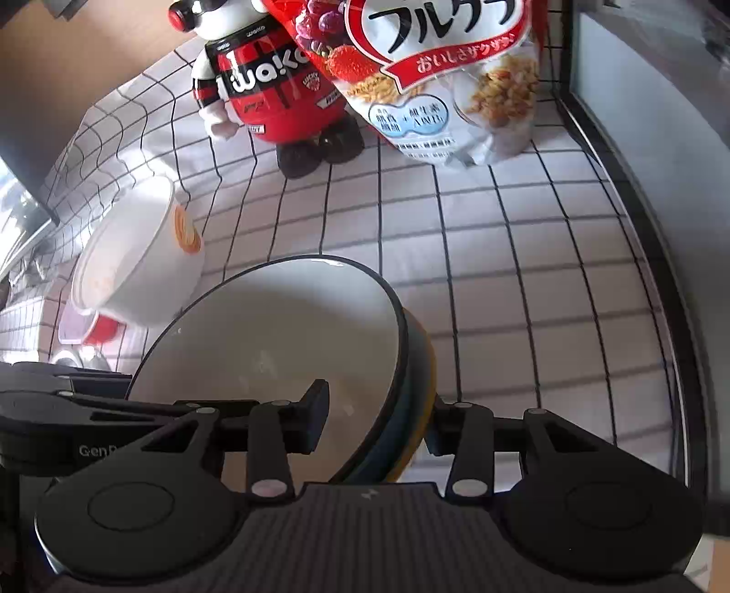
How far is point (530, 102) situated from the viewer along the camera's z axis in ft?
0.703

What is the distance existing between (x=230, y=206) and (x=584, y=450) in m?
0.356

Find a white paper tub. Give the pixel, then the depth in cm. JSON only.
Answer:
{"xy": [137, 269], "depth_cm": 21.0}

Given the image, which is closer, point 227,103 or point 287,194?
point 227,103

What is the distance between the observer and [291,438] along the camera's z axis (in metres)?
0.092

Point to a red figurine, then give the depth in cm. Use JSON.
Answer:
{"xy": [274, 91], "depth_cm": 21.1}

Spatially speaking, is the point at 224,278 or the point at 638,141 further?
the point at 224,278

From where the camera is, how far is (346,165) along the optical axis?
30.0 centimetres

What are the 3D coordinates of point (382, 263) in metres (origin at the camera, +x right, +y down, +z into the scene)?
(0.008, -0.032, 0.243)

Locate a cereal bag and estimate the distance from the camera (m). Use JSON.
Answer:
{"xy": [437, 73], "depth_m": 0.186}

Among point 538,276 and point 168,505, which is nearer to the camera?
point 168,505

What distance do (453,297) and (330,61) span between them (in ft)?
0.598

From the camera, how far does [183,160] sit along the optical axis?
327mm

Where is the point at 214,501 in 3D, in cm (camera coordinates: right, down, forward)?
(-2.8, 3.4, 4.9)

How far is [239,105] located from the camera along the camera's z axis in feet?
0.742

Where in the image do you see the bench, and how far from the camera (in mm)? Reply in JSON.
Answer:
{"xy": [524, 256], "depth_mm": 215}

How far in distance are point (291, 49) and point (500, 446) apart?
0.876 feet

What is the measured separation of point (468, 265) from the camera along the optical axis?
22.4 cm

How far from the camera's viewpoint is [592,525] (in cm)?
4.0

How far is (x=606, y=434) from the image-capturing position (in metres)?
0.153

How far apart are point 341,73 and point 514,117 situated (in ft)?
0.441
